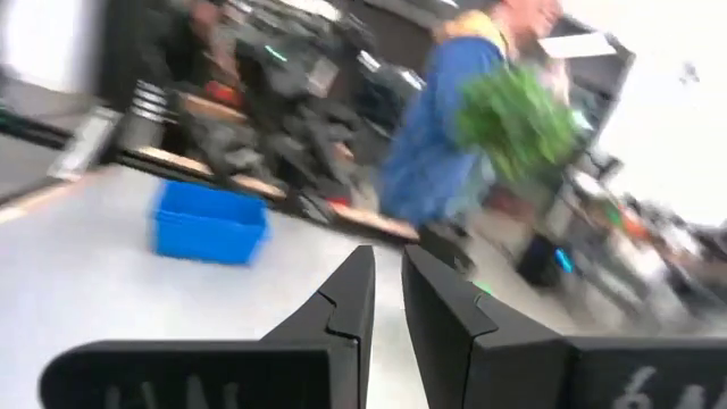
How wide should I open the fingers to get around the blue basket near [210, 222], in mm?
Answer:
145 millimetres
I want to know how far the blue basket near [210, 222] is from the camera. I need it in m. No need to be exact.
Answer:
0.49 metres
